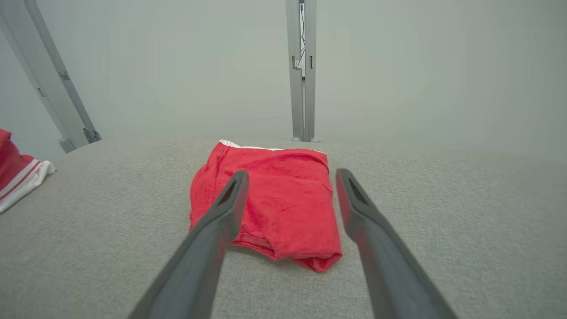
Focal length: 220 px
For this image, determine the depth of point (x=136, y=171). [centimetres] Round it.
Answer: 37
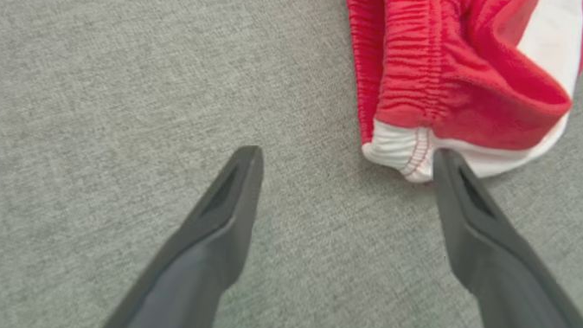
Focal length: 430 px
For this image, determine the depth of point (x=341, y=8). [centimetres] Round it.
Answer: 17
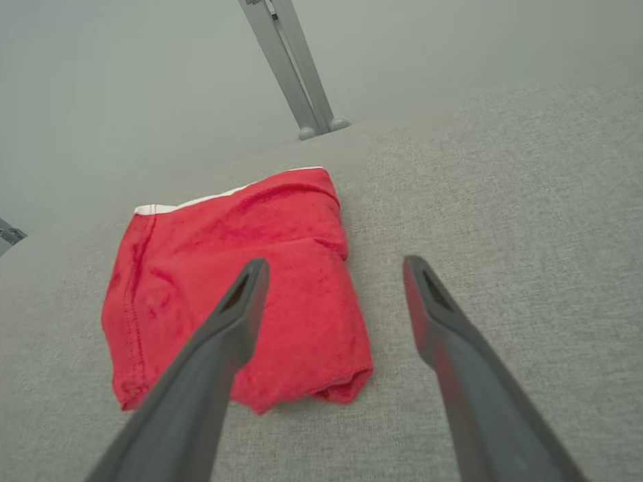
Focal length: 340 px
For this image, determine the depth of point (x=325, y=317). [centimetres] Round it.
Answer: 18
